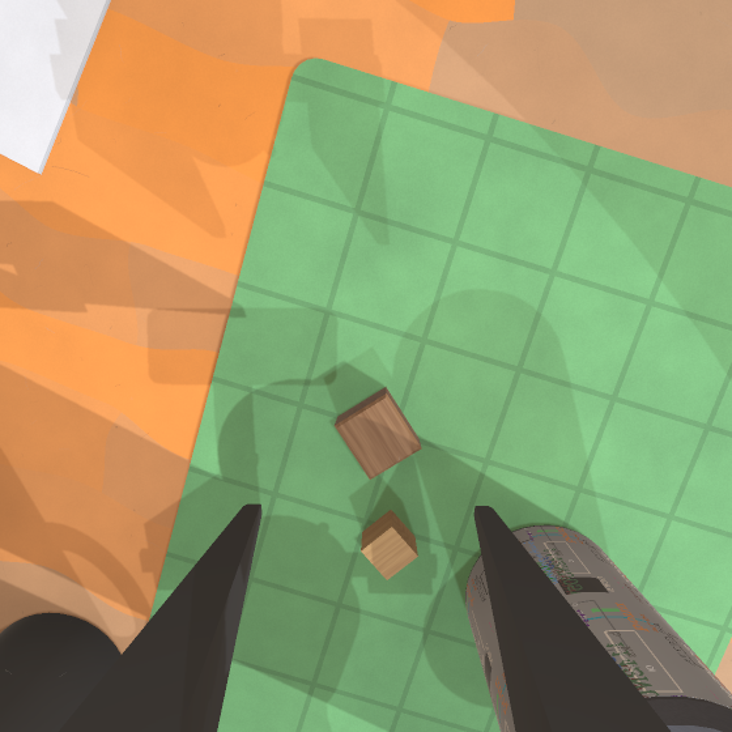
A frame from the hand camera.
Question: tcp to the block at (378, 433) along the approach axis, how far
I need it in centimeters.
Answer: 6.4 cm

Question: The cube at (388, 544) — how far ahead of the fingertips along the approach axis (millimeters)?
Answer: 46 mm

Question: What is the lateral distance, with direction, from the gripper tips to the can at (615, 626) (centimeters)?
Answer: 8.1 cm to the right

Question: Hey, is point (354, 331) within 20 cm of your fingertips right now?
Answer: yes

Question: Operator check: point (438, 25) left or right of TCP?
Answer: right

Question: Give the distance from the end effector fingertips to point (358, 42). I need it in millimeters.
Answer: 194 mm

